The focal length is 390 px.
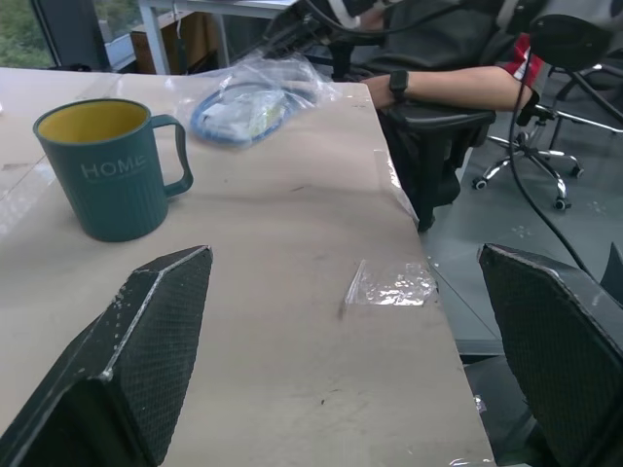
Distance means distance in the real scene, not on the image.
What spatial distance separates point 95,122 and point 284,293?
21.2 cm

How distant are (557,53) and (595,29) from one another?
0.086 ft

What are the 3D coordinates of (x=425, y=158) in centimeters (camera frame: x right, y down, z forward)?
(26.8, -18.1, 90.0)

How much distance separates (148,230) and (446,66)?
2.677ft

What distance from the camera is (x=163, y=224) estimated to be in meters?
0.33

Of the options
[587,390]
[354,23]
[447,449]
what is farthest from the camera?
[354,23]

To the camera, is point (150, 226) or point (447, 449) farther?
point (150, 226)

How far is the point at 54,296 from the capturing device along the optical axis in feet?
0.88

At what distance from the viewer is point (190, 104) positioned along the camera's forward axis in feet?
1.67

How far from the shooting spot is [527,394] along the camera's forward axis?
3.18 inches

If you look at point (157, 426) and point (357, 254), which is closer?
point (157, 426)

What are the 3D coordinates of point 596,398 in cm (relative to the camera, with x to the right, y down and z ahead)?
(4.7, 2.7, 6.2)

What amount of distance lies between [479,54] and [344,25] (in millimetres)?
650

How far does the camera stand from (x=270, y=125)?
0.48 metres

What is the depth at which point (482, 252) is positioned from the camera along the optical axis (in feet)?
0.32

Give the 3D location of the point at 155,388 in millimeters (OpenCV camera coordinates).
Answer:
(-28, 27, 67)

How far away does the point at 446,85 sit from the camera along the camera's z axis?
808mm

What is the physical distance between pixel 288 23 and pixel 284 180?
0.16 m

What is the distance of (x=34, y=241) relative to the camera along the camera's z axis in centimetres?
30.9

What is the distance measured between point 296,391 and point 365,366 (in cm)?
4.6

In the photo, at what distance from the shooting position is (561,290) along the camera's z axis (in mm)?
71

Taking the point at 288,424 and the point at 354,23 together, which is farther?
the point at 354,23

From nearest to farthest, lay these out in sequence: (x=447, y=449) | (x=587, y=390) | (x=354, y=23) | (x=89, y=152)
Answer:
1. (x=587, y=390)
2. (x=447, y=449)
3. (x=89, y=152)
4. (x=354, y=23)
